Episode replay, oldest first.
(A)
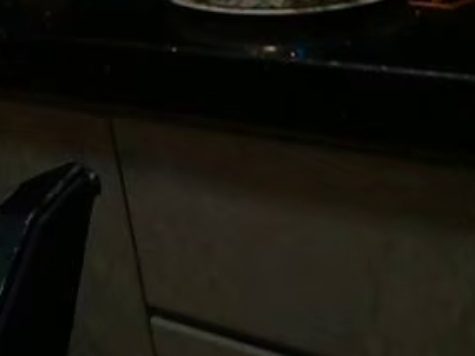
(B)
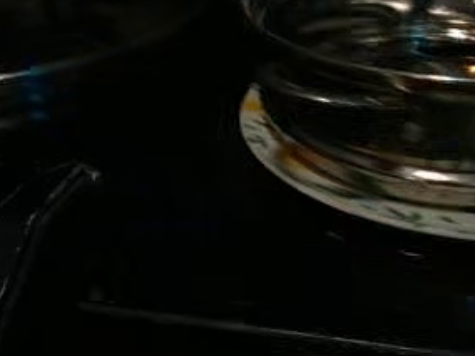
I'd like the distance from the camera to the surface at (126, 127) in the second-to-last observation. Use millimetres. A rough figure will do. 469 mm
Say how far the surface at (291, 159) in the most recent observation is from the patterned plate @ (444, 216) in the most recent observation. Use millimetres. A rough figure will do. 62 mm
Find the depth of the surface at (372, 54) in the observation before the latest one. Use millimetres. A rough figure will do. 351 mm
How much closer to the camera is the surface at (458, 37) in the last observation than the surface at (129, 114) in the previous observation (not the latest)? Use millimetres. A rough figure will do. 173 mm
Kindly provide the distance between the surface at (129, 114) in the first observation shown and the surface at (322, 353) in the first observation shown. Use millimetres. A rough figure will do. 217 mm
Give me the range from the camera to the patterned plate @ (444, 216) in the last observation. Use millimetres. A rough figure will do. 219 mm
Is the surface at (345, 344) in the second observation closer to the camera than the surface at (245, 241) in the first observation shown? Yes
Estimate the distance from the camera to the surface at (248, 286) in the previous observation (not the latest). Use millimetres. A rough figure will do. 493 mm
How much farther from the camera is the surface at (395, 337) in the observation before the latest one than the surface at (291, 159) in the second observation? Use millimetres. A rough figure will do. 196 mm
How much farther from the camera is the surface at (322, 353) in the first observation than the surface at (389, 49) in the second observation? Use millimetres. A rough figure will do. 204 mm
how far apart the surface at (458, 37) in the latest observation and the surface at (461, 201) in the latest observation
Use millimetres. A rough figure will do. 98 mm
